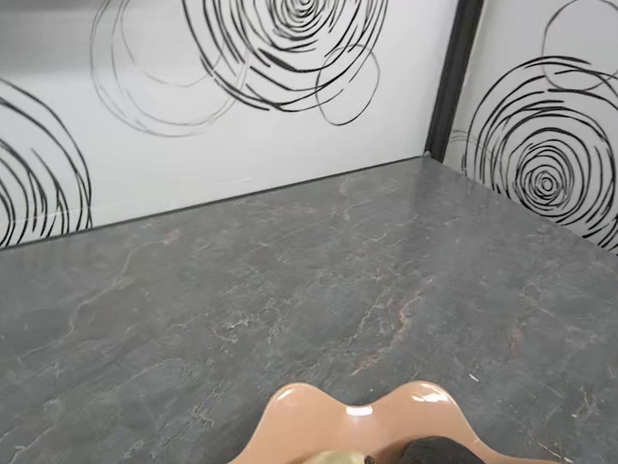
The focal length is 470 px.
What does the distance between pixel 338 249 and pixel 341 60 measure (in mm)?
304

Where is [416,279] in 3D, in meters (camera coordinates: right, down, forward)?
(0.123, 0.052, 0.550)

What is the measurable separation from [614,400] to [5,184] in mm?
665

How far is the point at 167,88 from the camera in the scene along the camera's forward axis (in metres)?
0.602

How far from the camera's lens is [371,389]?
0.408 meters

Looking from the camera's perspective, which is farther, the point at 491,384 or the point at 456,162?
the point at 456,162

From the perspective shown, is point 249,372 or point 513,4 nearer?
point 249,372

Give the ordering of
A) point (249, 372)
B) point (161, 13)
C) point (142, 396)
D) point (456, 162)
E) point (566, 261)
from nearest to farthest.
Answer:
point (142, 396), point (249, 372), point (161, 13), point (566, 261), point (456, 162)

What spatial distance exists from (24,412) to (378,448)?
270mm

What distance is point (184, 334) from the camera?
43.7 cm

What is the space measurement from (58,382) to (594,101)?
739 mm

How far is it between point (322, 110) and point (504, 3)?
330 mm

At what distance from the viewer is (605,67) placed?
2.186 feet

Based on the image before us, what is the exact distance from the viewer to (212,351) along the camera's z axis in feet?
1.388

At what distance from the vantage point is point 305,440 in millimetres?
305

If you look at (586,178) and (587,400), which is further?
(586,178)

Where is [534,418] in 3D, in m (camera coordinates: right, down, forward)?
(0.187, 0.147, 0.400)

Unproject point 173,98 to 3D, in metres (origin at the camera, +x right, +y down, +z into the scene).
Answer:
(-0.178, -0.161, 0.610)

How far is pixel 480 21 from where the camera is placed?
31.90 inches

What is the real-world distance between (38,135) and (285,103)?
1.093 ft

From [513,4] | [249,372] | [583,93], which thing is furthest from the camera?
[513,4]

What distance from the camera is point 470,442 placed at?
31.0cm

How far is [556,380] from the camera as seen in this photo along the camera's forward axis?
1.435ft
